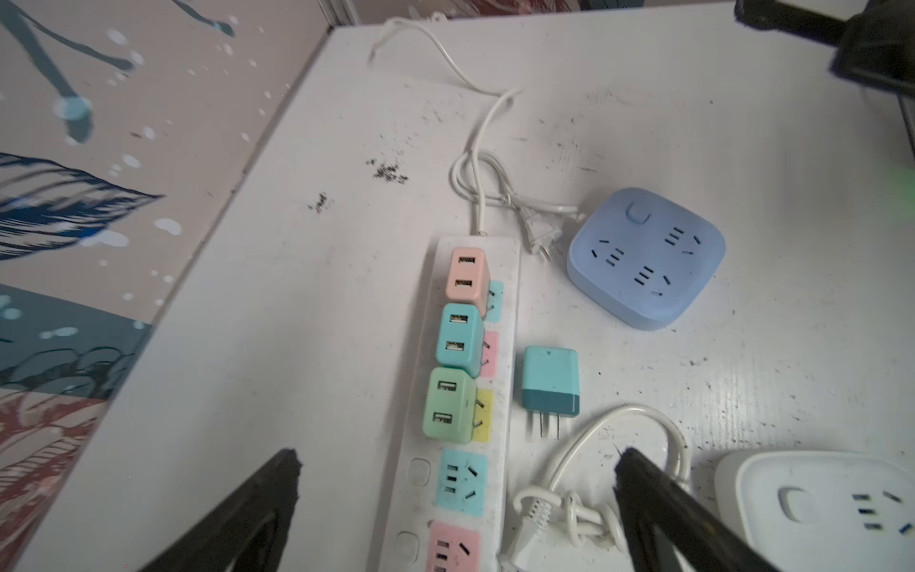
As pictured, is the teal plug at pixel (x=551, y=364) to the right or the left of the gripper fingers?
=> right
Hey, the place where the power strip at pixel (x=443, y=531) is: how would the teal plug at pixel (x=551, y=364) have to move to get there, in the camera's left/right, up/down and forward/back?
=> left 8.0 centimetres / down 9.6 centimetres / back 3.0 centimetres
